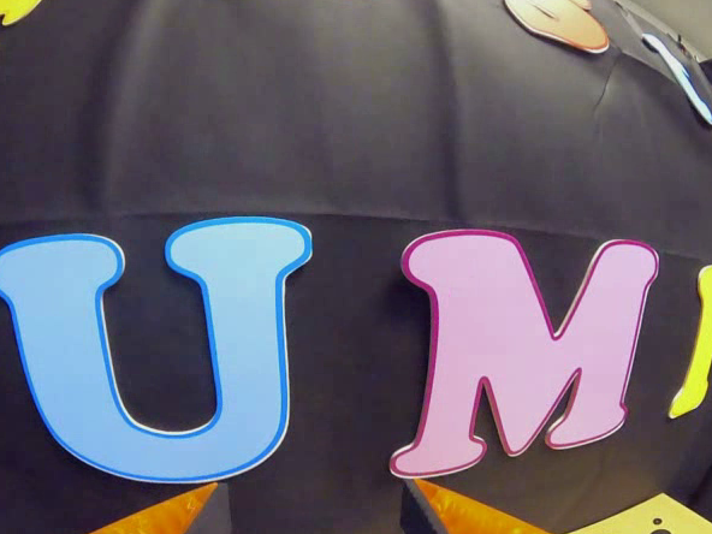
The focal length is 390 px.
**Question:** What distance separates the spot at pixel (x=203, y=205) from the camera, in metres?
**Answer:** 0.325 m from the camera.

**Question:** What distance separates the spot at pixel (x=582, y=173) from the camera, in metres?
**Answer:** Depth: 0.396 m.

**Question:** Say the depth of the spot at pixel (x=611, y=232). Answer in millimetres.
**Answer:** 400 mm, roughly.

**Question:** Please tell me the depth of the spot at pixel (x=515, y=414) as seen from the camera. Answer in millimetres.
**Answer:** 389 mm, roughly.

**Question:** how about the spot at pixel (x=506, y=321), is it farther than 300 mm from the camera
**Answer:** yes

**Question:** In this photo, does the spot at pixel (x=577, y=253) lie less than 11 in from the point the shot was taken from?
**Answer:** no

